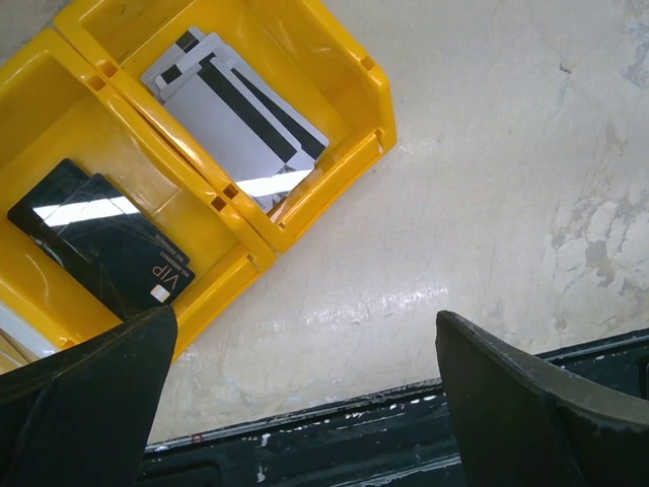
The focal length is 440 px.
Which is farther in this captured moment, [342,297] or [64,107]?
[342,297]

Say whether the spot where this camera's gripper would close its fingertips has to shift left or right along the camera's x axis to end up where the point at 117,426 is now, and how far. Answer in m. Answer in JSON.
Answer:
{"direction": "left", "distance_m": 0.044}

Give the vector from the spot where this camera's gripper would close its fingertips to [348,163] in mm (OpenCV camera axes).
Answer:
(23, -80, 149)

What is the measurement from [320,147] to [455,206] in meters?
0.130

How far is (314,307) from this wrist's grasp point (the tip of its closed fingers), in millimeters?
202

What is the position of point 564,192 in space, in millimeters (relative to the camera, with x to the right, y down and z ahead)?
(218, -46, 392)

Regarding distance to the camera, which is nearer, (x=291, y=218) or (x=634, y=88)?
(x=291, y=218)

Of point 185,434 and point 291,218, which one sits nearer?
point 291,218

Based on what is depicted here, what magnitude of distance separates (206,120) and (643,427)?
294mm

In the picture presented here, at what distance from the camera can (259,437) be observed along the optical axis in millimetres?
345

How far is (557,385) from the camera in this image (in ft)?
0.275

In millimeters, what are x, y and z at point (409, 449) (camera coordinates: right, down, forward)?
(74, 180, 376)

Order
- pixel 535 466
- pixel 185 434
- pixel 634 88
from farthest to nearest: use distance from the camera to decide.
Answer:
pixel 634 88 > pixel 185 434 > pixel 535 466

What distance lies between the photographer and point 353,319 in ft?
1.172

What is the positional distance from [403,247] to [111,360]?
11.18 inches

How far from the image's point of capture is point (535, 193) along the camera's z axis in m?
0.386

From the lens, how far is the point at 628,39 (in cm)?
39.1

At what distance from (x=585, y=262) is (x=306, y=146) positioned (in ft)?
0.943

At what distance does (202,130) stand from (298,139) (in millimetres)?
67

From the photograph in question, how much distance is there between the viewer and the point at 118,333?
0.115m

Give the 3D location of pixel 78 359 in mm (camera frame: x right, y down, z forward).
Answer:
(-55, 26, 96)

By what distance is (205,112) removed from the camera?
30.0 centimetres

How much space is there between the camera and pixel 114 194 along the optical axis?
0.961 ft

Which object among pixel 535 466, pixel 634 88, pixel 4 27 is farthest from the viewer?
pixel 634 88

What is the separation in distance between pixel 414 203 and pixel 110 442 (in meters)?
0.297

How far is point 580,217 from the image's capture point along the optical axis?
0.399 m

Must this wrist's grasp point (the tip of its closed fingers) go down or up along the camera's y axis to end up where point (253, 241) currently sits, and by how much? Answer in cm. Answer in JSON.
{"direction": "up", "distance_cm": 2.6}
